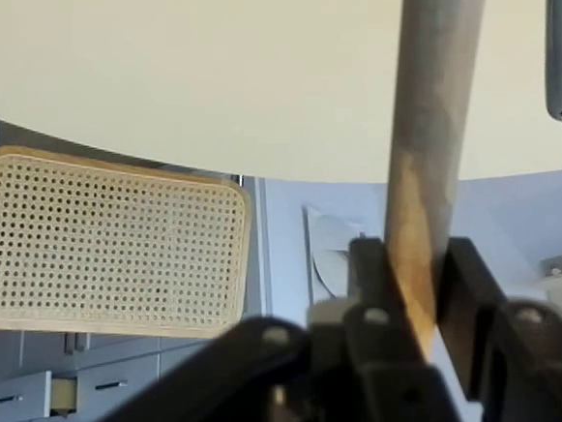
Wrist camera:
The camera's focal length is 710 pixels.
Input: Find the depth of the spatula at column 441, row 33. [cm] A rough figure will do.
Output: 13cm
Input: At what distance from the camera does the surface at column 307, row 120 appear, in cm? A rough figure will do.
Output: 67cm
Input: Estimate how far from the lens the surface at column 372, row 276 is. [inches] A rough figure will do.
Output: 6in
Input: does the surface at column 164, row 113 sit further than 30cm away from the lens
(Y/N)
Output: Y
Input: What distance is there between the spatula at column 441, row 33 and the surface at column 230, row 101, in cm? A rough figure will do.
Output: 50cm
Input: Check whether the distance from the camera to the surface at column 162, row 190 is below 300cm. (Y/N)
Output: Y
